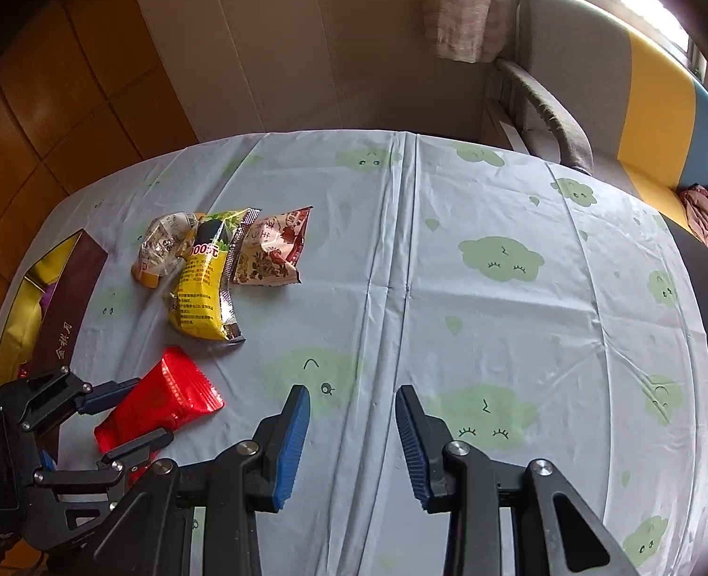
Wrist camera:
Estimate depth: the surface at (207, 379). (Unit: millimetres)
171 mm
Estimate depth: the surface at (363, 267). (Unit: millimetres)
207 mm
Estimate depth: the surface at (412, 89). (Unit: millimetres)
946 mm
Estimate depth: the surface at (295, 247). (Unit: millimetres)
211 mm
Estimate depth: the surface at (248, 253). (Unit: millimetres)
198 mm
Estimate depth: the surface at (436, 153). (Unit: millimetres)
276 mm
So how far away from us is the surface at (413, 515) in this picture, in millimetres?
117 mm
